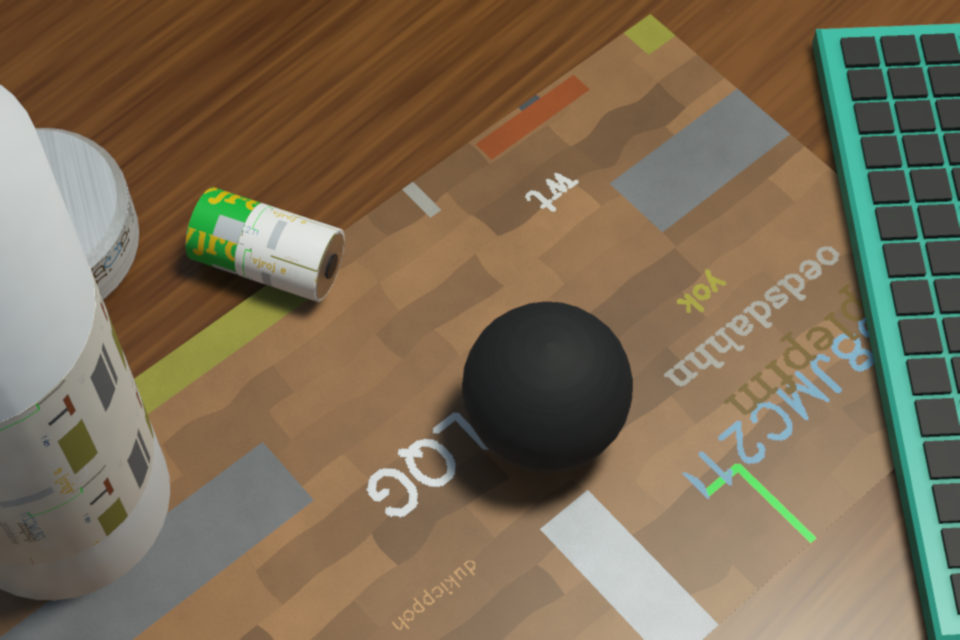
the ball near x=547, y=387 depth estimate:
25 inches
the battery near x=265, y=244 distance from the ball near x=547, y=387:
6 inches
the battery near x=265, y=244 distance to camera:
27 inches
